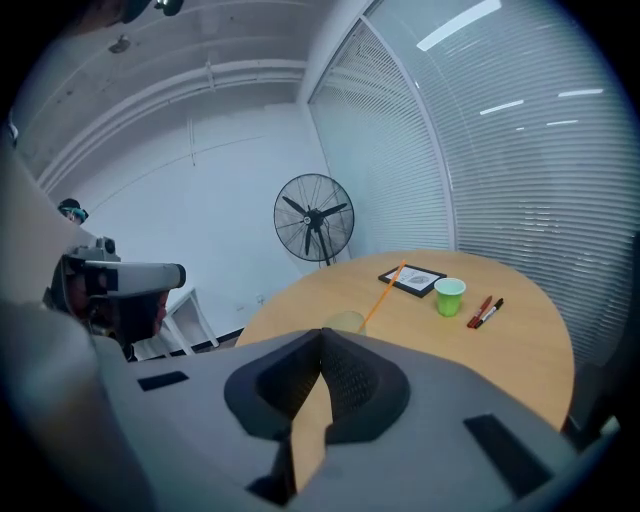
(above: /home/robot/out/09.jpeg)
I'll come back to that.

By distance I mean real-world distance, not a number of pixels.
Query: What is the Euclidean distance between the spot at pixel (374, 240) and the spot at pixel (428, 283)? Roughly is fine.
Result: 0.8 metres
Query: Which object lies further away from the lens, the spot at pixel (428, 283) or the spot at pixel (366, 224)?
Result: the spot at pixel (366, 224)
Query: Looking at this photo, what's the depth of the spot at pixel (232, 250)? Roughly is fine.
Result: 1.5 metres
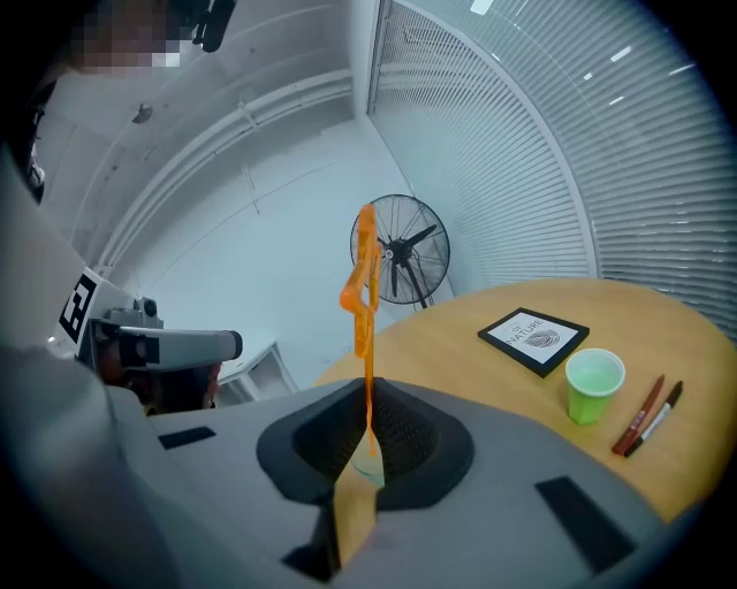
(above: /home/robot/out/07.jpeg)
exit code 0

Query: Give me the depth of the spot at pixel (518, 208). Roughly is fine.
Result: 0.5 metres
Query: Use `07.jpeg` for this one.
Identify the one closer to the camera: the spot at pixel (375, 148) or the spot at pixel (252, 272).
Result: the spot at pixel (375, 148)
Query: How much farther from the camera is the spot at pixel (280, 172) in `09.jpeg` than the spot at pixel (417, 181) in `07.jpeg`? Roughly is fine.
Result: 0.4 metres
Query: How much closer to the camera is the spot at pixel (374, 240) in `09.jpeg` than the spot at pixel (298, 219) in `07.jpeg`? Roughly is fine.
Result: 0.3 metres
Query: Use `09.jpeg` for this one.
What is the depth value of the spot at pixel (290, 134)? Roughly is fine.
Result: 1.5 metres
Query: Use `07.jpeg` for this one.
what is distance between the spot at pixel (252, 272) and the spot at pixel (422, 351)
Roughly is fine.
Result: 1.7 metres
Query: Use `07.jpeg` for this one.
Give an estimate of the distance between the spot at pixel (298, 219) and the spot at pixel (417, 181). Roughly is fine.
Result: 1.1 metres
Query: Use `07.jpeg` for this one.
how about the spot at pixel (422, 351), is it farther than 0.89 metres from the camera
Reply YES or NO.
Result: NO
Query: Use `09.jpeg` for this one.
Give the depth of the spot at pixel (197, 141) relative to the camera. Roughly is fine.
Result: 1.1 metres
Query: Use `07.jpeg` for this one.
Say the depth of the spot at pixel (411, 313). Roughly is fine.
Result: 1.6 metres
